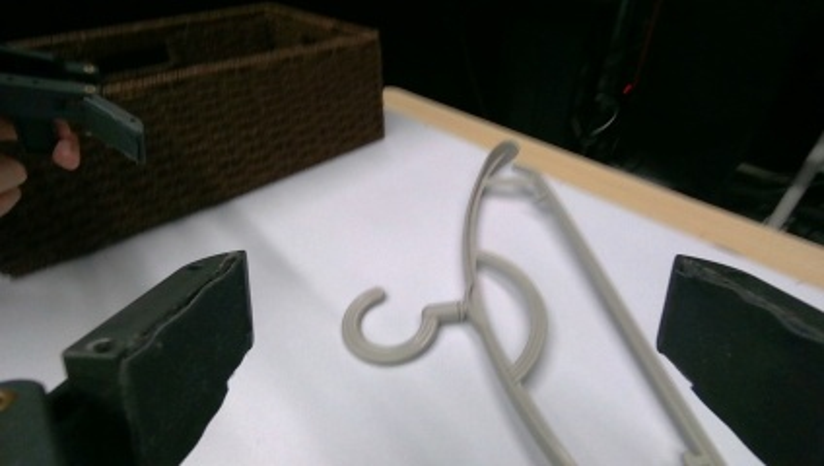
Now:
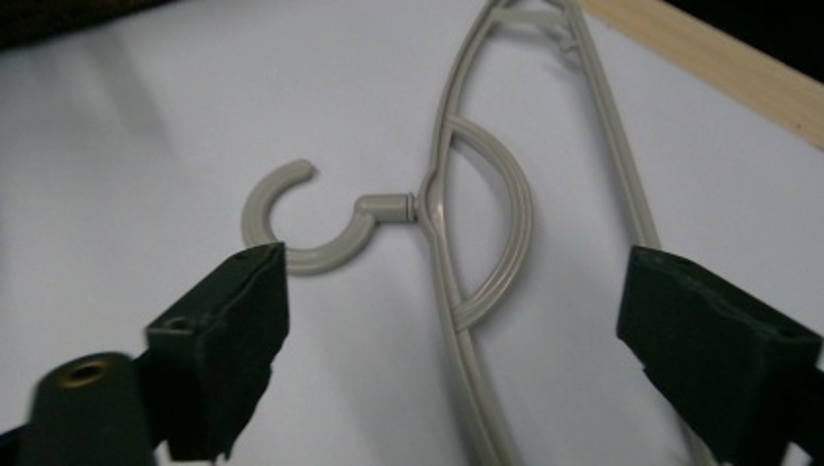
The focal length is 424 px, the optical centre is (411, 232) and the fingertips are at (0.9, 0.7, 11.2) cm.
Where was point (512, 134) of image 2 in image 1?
[516, 258]
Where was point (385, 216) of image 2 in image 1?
[445, 317]
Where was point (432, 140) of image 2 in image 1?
[463, 266]
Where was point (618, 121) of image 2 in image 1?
[584, 242]
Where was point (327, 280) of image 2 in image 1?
[408, 368]
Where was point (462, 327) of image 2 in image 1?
[516, 381]
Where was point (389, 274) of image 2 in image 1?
[454, 357]
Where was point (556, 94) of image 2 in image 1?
[537, 229]
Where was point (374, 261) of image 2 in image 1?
[440, 352]
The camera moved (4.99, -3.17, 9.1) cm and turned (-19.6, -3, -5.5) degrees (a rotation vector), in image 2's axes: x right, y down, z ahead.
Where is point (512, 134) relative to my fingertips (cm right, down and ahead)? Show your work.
In image 1: (516, 258)
Lens distortion: small
Without the rotation = (516, 258) rotated by (19.6, 3, 5.5) degrees = (548, 121)
Disparity in x = 548 - 512 = 36 px
Pixels from centre = 548 - 411 = 137 px
Depth = (focal length * move right - pixels from centre * move ahead) / disparity = (424 * 4.99 - 137 * 9.1) / 36 = (2115.76 - 1246.7) / 36 = 869.06 / 36 = 24.1 cm
Right of the camera = (x - centre x) * depth / focal length = (512 - 411) * 24.1 / 424 = 5.7 cm
Down from the camera = (y - centre y) * depth / focal length = (134 - 232) * 24.1 / 424 = -5.6 cm
Offset = (right, down, depth) - fingertips = (5.7, -5.6, 24.1) - (0.9, 0.7, 11.2) = (4.8, -6.3, 12.9) cm
If I closed now, would that point be between the fingertips? no
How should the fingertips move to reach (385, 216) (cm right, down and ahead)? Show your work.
In image 1: (445, 317)
Lens distortion: small
Without the rotation = (445, 317) rotated by (19.6, 3, 5.5) degrees = (466, 175)
Disparity in x = 466 - 385 = 81 px
Pixels from centre = 466 - 411 = 55 px
Depth = (focal length * move right - pixels from centre * move ahead) / disparity = (424 * 4.99 - 55 * 9.1) / 81 = (2115.76 - 500.5) / 81 = 1615.26 / 81 = 19.9 cm
Right of the camera = (x - centre x) * depth / focal length = (385 - 411) * 19.9 / 424 = -1.2 cm
Down from the camera = (y - centre y) * depth / focal length = (216 - 232) * 19.9 / 424 = -0.8 cm
Offset = (right, down, depth) - fingertips = (-1.2, -0.8, 19.9) - (0.9, 0.7, 11.2) = (-2.1, -1.5, 8.7) cm
If I closed now, would that point be between the fingertips? no
